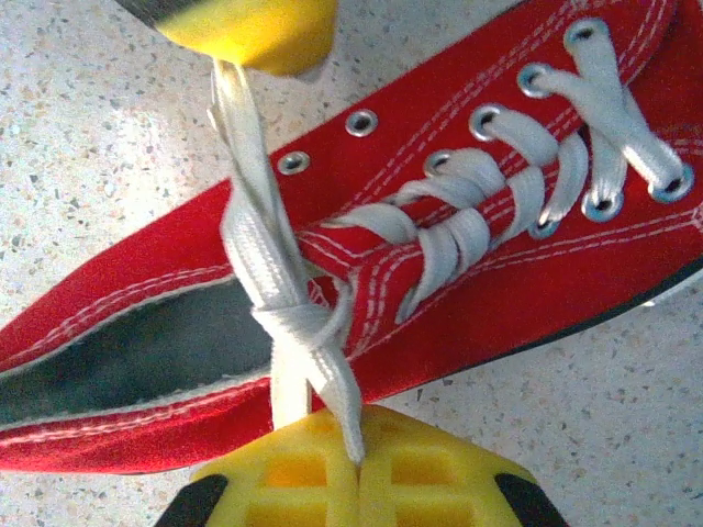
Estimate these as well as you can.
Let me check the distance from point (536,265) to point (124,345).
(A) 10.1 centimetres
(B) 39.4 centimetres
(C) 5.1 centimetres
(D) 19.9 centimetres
(A) 10.1 centimetres
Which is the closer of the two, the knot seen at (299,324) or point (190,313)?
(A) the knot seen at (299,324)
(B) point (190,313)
(A) the knot seen at (299,324)
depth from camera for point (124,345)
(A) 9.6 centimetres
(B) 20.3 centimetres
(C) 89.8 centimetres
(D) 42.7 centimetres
(A) 9.6 centimetres
